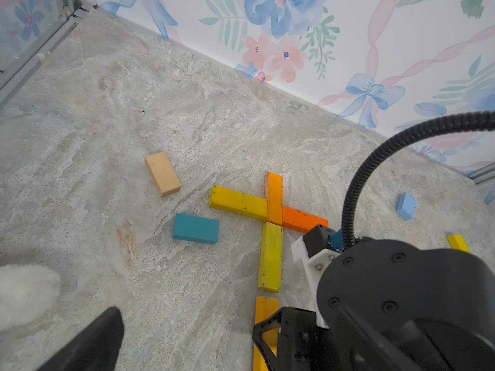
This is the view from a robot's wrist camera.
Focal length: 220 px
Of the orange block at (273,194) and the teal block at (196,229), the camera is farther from the orange block.
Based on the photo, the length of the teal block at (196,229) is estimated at 5.8 cm.
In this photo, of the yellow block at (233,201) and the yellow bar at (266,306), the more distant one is the yellow block.
